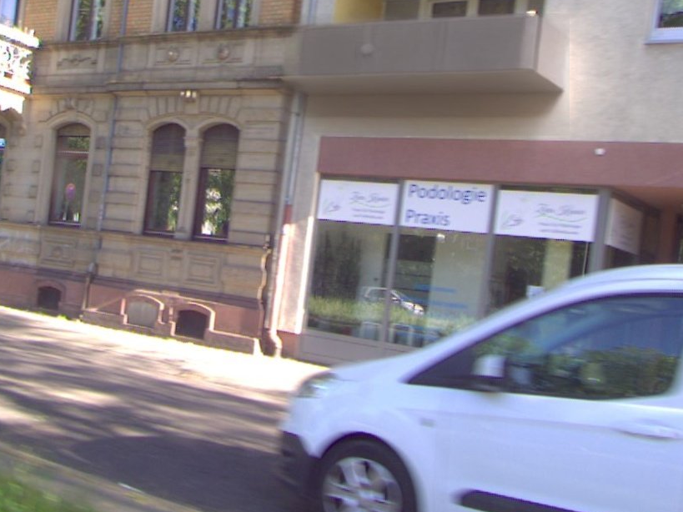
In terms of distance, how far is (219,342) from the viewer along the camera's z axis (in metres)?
14.2

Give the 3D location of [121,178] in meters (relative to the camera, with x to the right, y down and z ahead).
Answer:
(-4.29, -1.45, 15.66)

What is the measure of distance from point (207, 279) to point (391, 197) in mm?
3685

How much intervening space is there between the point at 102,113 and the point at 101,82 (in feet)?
1.96

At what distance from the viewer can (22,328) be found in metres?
14.0

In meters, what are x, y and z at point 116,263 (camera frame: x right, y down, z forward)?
(-4.36, 0.15, 15.49)

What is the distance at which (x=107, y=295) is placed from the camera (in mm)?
15482

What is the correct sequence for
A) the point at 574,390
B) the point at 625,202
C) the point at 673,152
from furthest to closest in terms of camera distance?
the point at 625,202, the point at 673,152, the point at 574,390

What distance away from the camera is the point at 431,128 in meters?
13.0

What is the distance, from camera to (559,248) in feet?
40.6

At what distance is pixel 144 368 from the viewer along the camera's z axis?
11138 millimetres

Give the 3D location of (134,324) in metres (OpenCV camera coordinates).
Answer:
(-3.90, 1.24, 15.10)

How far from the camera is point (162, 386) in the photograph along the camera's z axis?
31.5ft

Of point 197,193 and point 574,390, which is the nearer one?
point 574,390

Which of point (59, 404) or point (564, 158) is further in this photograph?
point (564, 158)

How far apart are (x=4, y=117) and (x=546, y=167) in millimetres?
11704

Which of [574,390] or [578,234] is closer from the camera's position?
[574,390]

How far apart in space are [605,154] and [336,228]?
4.89m

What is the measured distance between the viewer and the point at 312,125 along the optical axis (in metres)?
13.9

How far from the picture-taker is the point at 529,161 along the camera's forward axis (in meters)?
12.3

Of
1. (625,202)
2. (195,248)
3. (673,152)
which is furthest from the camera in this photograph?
(195,248)

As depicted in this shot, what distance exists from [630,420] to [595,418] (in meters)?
0.15

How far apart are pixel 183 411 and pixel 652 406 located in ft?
17.2
